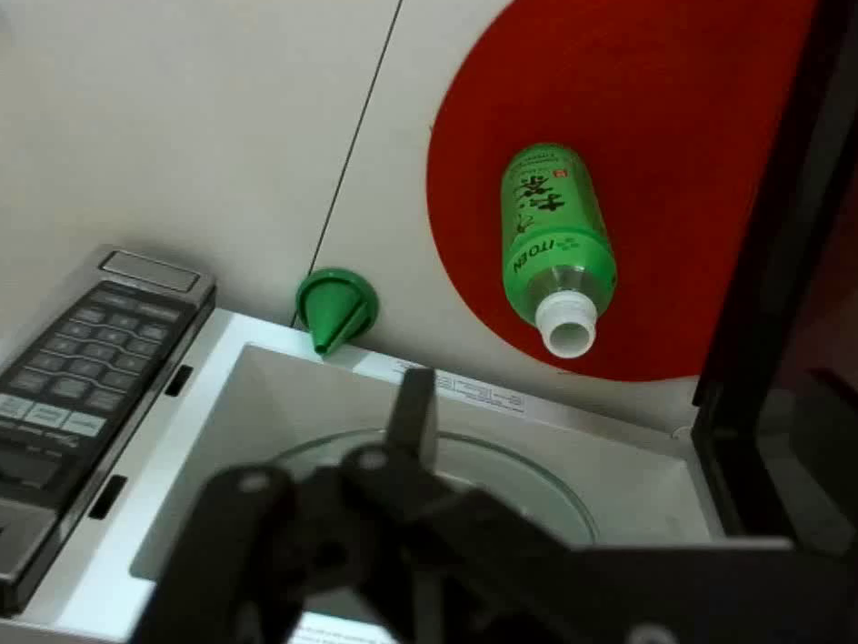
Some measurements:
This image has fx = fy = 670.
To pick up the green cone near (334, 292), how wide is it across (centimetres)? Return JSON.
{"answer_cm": 6.1}
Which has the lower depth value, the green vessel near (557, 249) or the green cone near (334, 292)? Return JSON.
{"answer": "green vessel"}
